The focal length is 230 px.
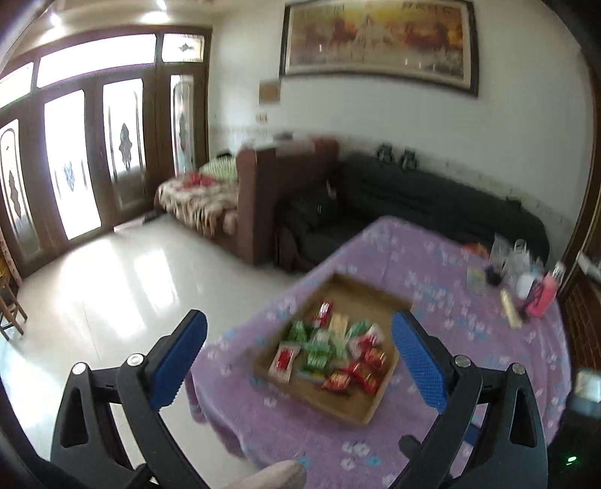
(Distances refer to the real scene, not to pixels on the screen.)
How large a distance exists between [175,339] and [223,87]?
10.749 feet

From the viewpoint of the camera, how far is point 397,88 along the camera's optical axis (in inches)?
55.35

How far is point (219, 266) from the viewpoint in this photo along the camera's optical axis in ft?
5.766

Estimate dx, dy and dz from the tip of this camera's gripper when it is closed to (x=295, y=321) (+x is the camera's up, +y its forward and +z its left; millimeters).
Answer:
(-105, 297, 5)

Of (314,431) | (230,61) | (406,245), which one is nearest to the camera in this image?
(314,431)

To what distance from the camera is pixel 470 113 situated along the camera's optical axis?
45.31 inches

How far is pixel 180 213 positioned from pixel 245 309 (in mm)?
1227

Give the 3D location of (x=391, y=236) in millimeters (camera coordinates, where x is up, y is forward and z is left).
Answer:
(44, 776, -329)

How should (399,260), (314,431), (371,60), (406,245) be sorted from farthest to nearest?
1. (371,60)
2. (406,245)
3. (399,260)
4. (314,431)

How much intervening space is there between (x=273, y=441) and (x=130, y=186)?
301.4 cm

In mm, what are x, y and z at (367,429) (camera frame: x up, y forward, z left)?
(-278, 263, -105)

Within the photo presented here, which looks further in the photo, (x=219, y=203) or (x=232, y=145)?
(x=232, y=145)

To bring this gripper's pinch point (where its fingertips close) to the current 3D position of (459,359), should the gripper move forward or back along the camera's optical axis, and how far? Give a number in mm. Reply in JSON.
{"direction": "back", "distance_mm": 67}

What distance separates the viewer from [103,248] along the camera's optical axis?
70.07 inches

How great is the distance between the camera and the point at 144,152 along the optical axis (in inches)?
86.57

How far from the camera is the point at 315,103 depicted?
6.166 feet

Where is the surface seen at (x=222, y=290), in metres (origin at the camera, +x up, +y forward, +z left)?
(-0.298, 1.547, 0.533)

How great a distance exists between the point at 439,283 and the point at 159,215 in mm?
2857

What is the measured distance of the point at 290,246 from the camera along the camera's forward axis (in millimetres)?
1615

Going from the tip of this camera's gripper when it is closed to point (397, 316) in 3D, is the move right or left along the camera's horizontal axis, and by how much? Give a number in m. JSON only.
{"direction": "right", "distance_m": 0.049}

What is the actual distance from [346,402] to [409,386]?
12.6cm

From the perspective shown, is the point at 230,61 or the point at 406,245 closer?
the point at 406,245

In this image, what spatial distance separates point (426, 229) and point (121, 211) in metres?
3.144

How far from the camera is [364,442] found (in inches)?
9.58

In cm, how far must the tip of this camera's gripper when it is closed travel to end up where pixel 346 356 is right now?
28.9

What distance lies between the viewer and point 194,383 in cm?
31.3
